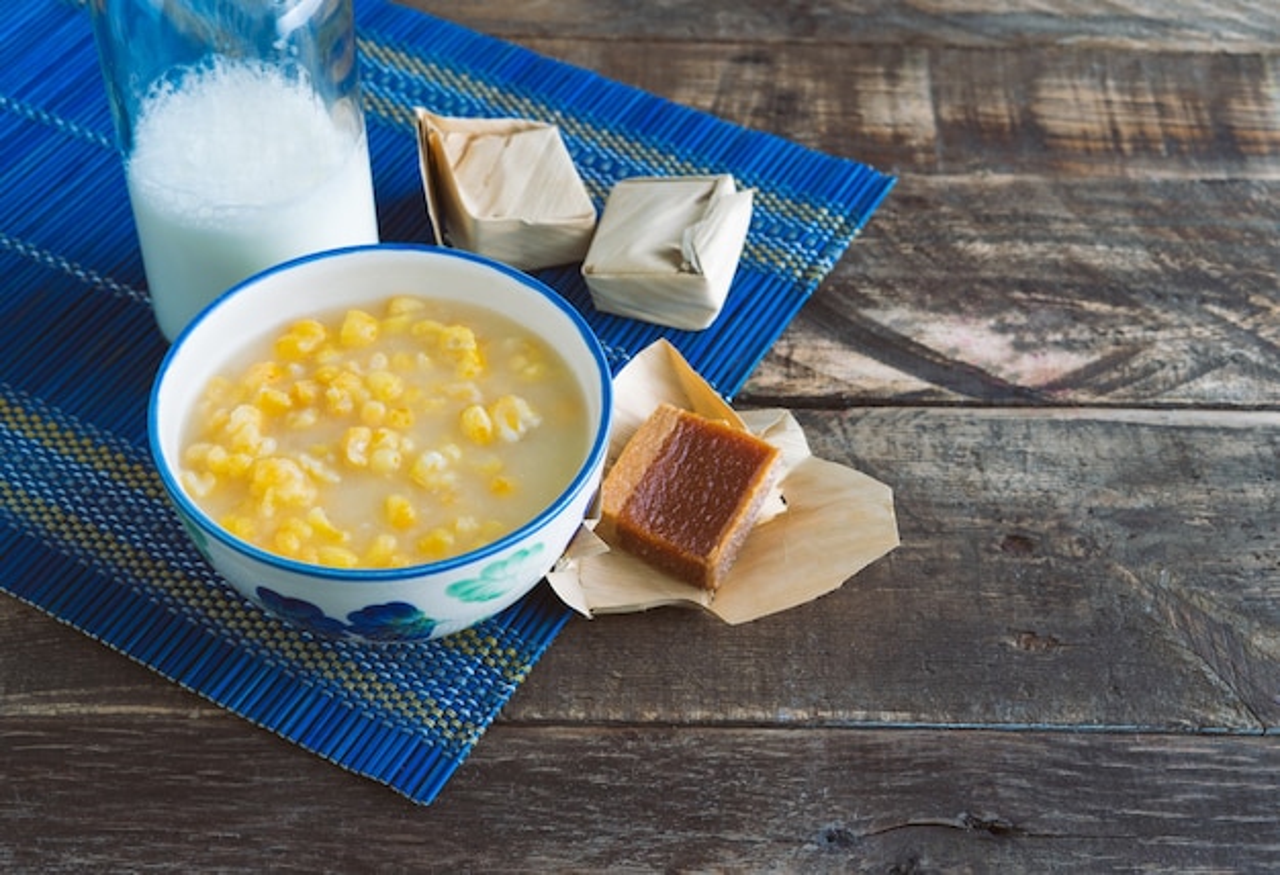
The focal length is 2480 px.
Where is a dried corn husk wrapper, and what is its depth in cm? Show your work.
Location: (782, 534)
Opposite edges: (585, 526), (896, 530)
Size in the image = sqrt((896 - 585)^2 + (530 - 526)^2) = 311 px
True size ≈ 9.9 cm
Distance = focal length * true size / size in the image = 2480 * 9.9 / 311 = 78.9 cm
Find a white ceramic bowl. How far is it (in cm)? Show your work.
Location: (381, 587)
Opposite edges: (254, 277), (504, 608)
Size in the image = sqrt((504 - 254)^2 + (608 - 277)^2) = 415 px
True size ≈ 12.4 cm
Distance = focal length * true size / size in the image = 2480 * 12.4 / 415 = 74.1 cm
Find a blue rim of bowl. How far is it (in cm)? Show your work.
Location: (401, 571)
Opposite edges: (152, 456), (610, 391)
Size in the image = sqrt((610 - 152)^2 + (456 - 391)^2) = 463 px
True size ≈ 13.8 cm
Distance = focal length * true size / size in the image = 2480 * 13.8 / 463 = 73.9 cm
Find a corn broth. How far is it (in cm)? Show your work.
Location: (385, 436)
Opposite edges: (185, 461), (585, 407)
Size in the image = sqrt((585 - 185)^2 + (461 - 407)^2) = 404 px
True size ≈ 12.4 cm
Distance = focal length * true size / size in the image = 2480 * 12.4 / 404 = 76.1 cm
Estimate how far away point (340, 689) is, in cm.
75.2
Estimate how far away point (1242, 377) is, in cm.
86.1
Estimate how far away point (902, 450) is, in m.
0.829
